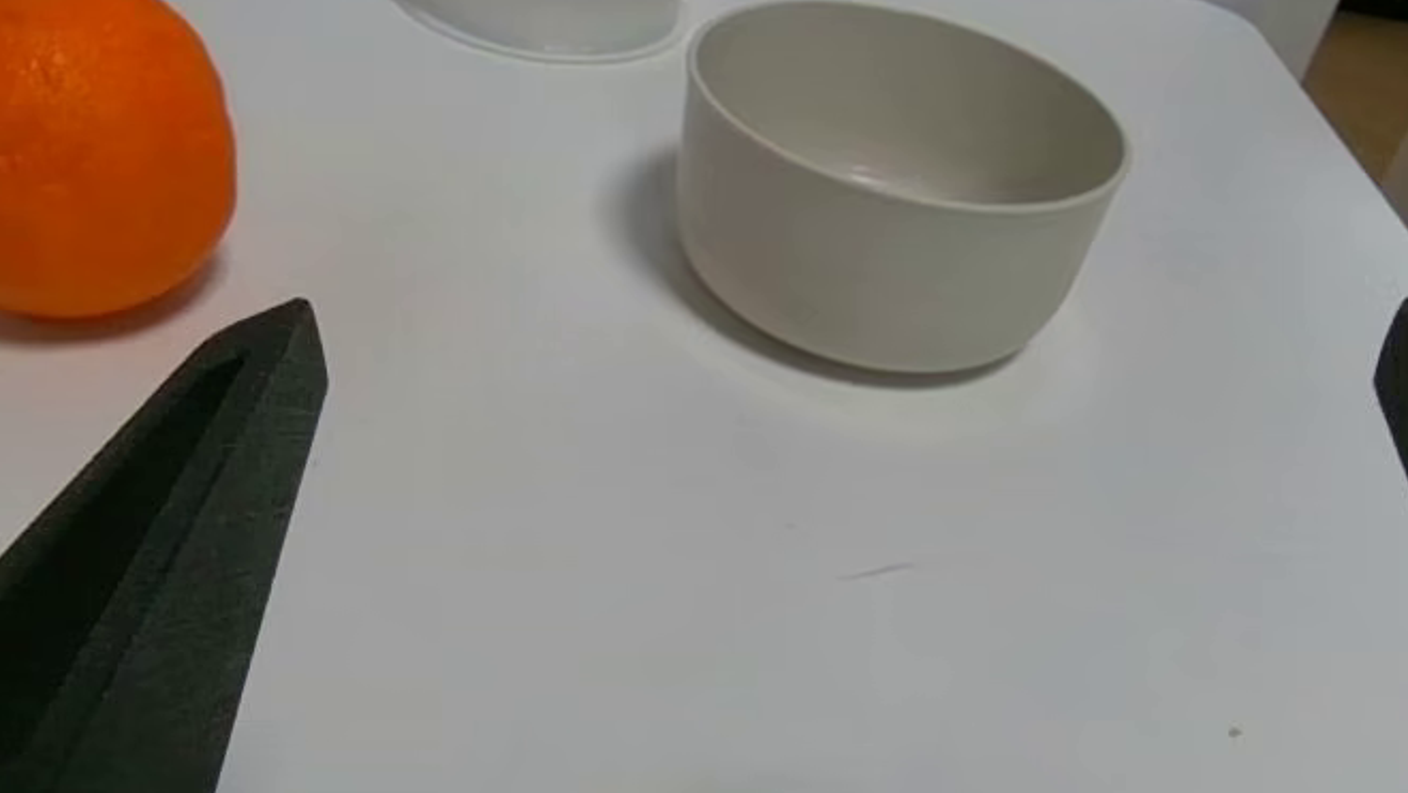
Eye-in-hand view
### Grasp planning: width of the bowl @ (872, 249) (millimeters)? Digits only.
101

